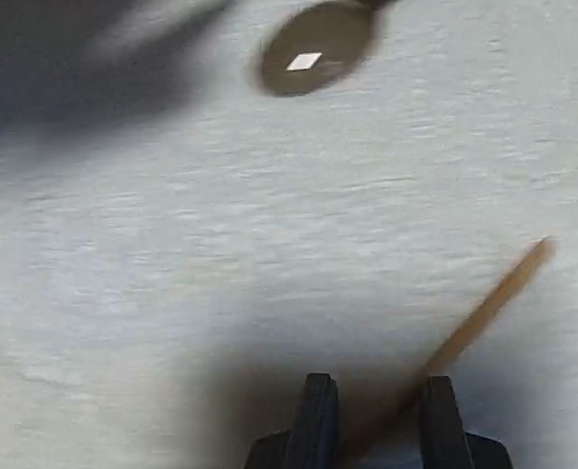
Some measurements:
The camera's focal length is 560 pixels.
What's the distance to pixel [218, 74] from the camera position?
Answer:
7.0 inches
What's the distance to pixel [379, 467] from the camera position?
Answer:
4.7 inches
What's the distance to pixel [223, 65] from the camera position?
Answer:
7.0 inches
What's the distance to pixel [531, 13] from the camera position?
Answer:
7.3 inches
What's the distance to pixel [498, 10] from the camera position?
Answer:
7.4 inches
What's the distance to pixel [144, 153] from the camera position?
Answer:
6.5 inches
